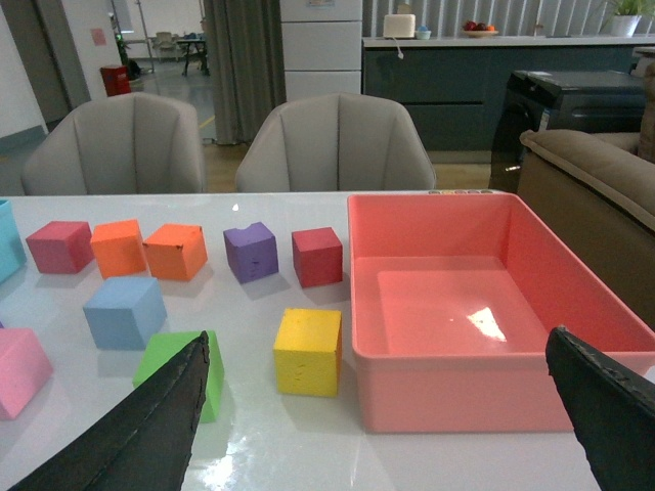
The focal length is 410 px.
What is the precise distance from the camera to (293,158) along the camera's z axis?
1023mm

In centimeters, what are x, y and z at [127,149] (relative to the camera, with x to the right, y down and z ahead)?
(-52.5, -26.3, 105.7)

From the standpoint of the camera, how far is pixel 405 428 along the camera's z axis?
36.3 cm

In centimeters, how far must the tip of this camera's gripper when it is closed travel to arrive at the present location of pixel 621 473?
5.7

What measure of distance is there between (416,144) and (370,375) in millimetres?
771

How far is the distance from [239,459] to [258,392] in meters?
0.07

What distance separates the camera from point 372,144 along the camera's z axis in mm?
1018

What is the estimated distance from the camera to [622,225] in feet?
3.51

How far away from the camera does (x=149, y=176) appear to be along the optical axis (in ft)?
3.48

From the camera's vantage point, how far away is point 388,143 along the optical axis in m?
1.01

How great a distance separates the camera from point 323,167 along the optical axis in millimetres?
1045

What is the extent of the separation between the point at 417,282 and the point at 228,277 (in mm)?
272

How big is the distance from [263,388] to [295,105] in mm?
773

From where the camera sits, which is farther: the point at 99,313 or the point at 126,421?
the point at 99,313

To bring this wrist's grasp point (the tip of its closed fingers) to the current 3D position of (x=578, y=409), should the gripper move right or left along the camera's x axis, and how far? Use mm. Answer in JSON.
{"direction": "right", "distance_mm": 46}

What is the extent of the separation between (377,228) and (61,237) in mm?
459

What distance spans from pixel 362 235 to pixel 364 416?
1.008ft

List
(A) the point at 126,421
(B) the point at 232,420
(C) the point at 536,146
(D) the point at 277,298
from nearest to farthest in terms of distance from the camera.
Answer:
(A) the point at 126,421 → (B) the point at 232,420 → (D) the point at 277,298 → (C) the point at 536,146

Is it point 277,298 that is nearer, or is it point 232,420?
point 232,420

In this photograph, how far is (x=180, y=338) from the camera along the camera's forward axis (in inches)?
15.39

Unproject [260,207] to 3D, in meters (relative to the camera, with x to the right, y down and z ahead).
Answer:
(-0.136, -0.087, 0.815)

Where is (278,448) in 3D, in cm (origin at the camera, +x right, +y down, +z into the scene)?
(-4.4, 17.7, 36.3)

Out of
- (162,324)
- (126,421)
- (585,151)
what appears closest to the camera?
(126,421)

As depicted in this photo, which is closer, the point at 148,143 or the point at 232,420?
the point at 232,420

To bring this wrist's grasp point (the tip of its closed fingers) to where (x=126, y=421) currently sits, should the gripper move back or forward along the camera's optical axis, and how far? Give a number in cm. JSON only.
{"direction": "back", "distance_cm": 3.0}

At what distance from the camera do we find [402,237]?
0.61m

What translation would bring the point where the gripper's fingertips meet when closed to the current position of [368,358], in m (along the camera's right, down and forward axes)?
(0.023, 0.060, 0.209)
